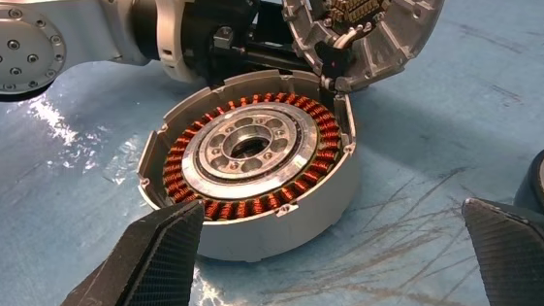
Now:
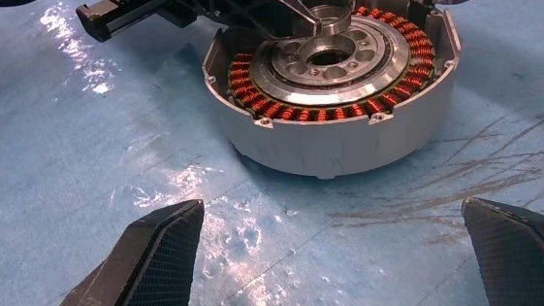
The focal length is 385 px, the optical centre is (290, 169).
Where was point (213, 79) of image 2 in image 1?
[147, 181]
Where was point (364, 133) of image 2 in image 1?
[275, 224]
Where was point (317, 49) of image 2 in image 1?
[241, 138]
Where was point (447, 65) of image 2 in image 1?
[345, 150]
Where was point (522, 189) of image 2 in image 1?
[426, 250]
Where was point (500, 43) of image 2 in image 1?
[409, 106]
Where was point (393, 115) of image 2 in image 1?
[297, 205]
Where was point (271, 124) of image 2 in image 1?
hidden
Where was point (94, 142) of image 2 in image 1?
[50, 240]
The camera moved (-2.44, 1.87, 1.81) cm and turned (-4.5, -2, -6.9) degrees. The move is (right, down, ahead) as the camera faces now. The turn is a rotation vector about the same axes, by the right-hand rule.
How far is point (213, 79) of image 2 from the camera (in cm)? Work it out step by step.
In image 1: (147, 181)
Lens distortion: small
Corrected for the turn = (147, 181) rotated by (4.5, 2, 6.9) degrees = (163, 135)
Parallax in y = 135 - 79 = 56 px
Pixels from centre = 135 - 169 = -34 px
Depth = (focal length * move down - pixels from centre * move ahead) / parallax = (385 * 1.87 - (-34) * 1.81) / 56 = (719.95 - (-61.54)) / 56 = 781.49 / 56 = 14.0 cm
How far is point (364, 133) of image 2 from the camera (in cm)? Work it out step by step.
In image 1: (275, 224)
Lens distortion: small
Corrected for the turn = (275, 224) rotated by (4.5, 2, 6.9) degrees = (284, 192)
Parallax in x = 284 - 364 = -80 px
Pixels from centre = 284 - 290 = -6 px
Depth = (focal length * move right - pixels from centre * move ahead) / parallax = (385 * (-2.44) - (-6) * 1.81) / (-80) = (-939.4 - (-10.86)) / (-80) = -928.54 / (-80) = 11.6 cm
